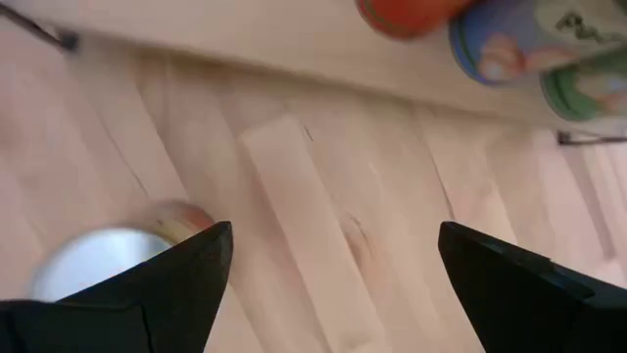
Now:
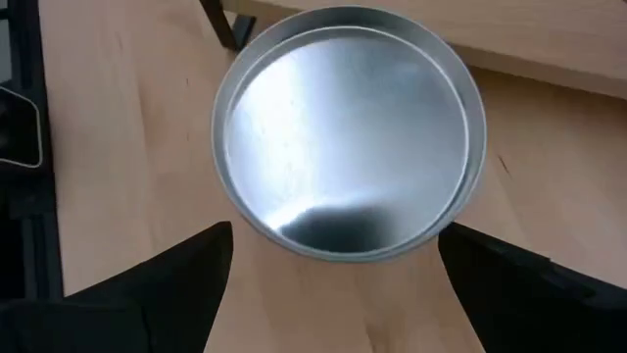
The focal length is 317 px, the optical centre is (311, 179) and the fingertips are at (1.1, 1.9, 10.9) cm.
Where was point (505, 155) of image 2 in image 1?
[309, 127]
